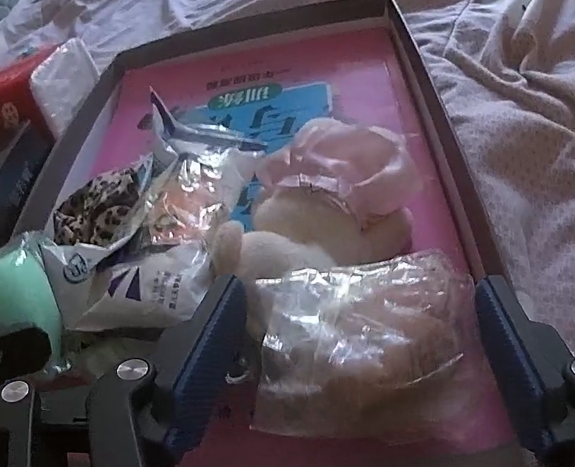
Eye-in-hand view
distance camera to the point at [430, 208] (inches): 7
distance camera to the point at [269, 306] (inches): 5
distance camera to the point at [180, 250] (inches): 5
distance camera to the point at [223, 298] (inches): 4
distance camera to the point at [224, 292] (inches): 4
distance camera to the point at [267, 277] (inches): 5
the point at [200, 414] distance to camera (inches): 3
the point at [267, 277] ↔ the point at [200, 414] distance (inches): 2
